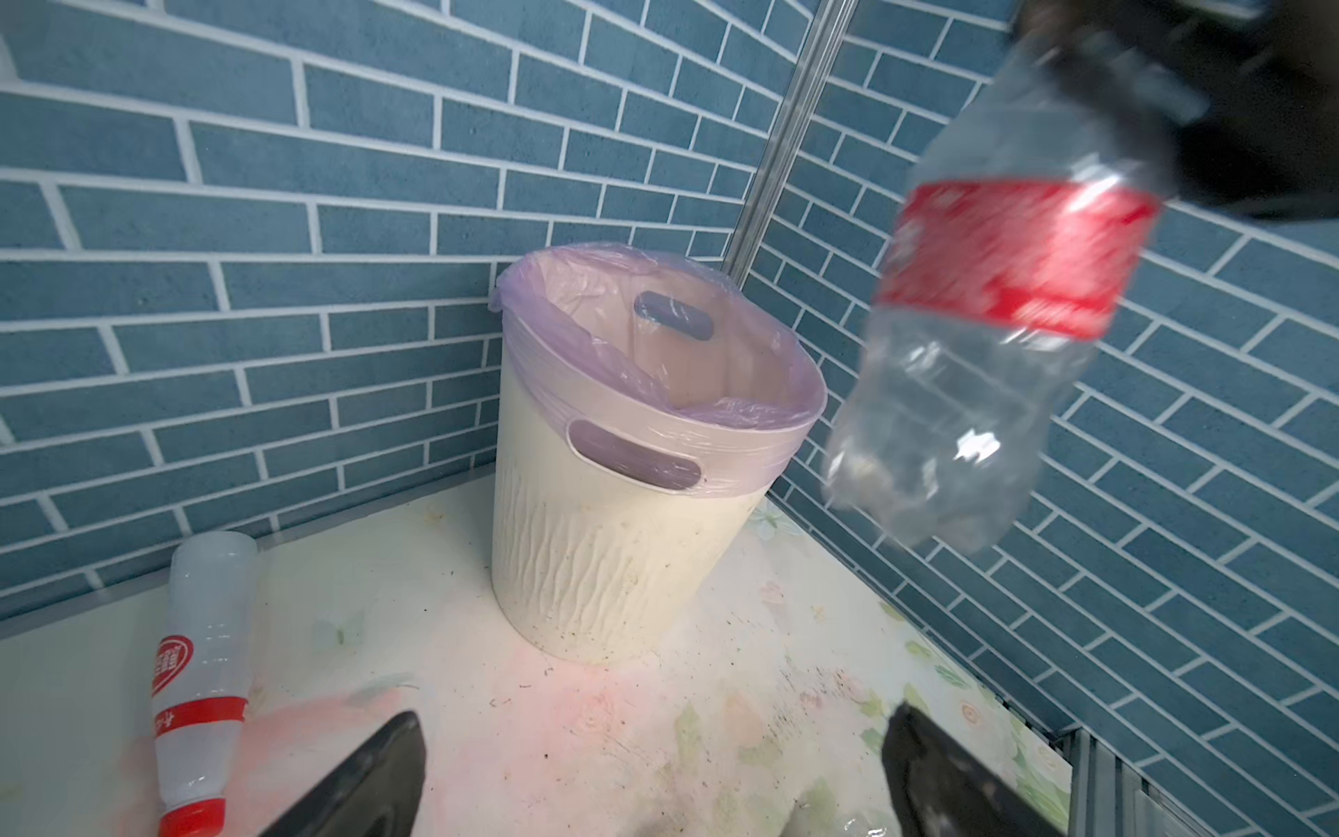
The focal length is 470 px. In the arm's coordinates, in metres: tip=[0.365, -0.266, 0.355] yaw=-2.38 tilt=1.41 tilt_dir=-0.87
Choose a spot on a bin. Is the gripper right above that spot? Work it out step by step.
Bin: at (615, 566)
Where the gripper would land: below the picture
Offset right in the picture: about 0.029 m
Offset up in the picture: about 0.195 m
Picture right, in the arm's axes = (cos(yaw), sin(yaw)) = (cos(-2.38), sin(-2.38)) = (-0.724, -0.690)
Picture up, in the arm's axes = (-sin(yaw), cos(yaw)) = (0.690, -0.724)
Move = offset right * picture right + offset up * picture up = 0.029 * (-0.724, -0.690) + 0.195 * (0.690, -0.724) = (0.114, -0.161) m
New position = tip + move = (0.365, -0.266) + (0.114, -0.161) = (0.479, -0.427) m
Length of the move = sqrt(0.114^2 + (-0.161)^2) = 0.197 m
Lined up (within 0.02 m)? 0.197 >= 0.02, so no
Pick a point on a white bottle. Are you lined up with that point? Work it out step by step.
White bottle: at (200, 667)
Where the gripper would land: below the picture
Offset right in the picture: about -0.240 m
Offset up in the picture: about 0.135 m
Picture right, in the arm's axes = (cos(yaw), sin(yaw)) = (cos(-2.38), sin(-2.38)) = (-0.724, -0.690)
Picture up, in the arm's axes = (-sin(yaw), cos(yaw)) = (0.690, -0.724)
Move = offset right * picture right + offset up * picture up = -0.240 * (-0.724, -0.690) + 0.135 * (0.690, -0.724) = (0.267, 0.068) m
New position = tip + move = (0.365, -0.266) + (0.267, 0.068) = (0.632, -0.198) m
Length of the move = sqrt(0.267^2 + 0.068^2) = 0.276 m
Lined up (within 0.02 m)? 0.276 >= 0.02, so no
